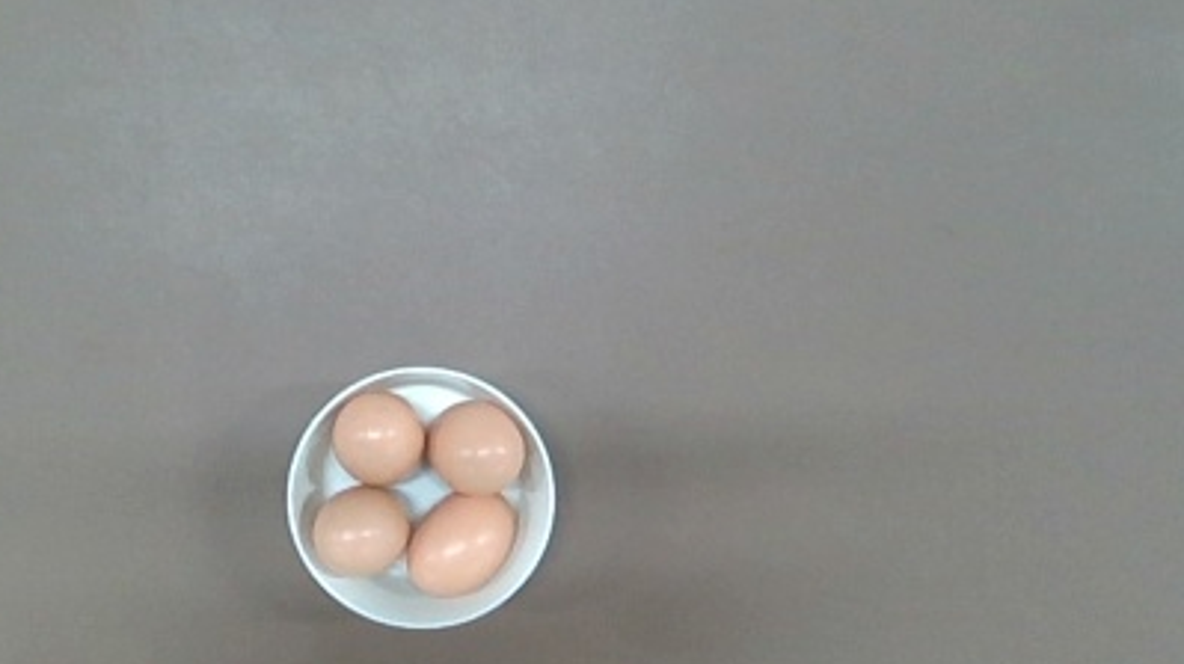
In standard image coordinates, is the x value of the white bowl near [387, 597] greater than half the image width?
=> no
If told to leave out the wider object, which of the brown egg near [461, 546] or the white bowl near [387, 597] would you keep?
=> the brown egg
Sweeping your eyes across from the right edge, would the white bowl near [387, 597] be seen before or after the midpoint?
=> after
